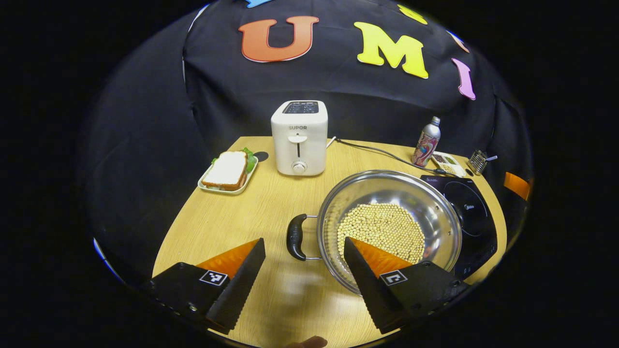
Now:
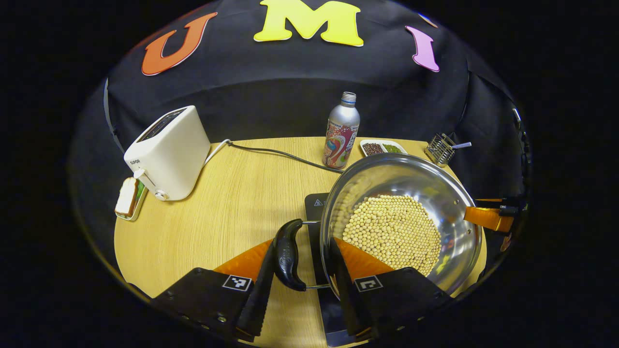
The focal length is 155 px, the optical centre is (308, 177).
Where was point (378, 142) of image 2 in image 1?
[440, 154]
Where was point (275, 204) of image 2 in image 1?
hidden
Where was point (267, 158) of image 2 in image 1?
[374, 154]
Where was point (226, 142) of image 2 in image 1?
[335, 139]
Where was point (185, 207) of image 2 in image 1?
[316, 182]
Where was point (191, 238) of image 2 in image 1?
hidden
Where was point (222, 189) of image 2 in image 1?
[350, 172]
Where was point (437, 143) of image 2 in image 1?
[476, 157]
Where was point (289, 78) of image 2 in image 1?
[382, 97]
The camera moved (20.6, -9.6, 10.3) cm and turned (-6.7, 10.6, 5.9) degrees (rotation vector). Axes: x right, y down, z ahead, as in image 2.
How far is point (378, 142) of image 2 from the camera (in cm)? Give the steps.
Same point in image 1: (440, 154)
Lens distortion: too large to triangulate
Depth by eye ≈ 40.4 cm
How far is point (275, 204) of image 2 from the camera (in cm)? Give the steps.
Same point in image 1: hidden, so can't triangulate
Depth by eye ≈ 26.9 cm
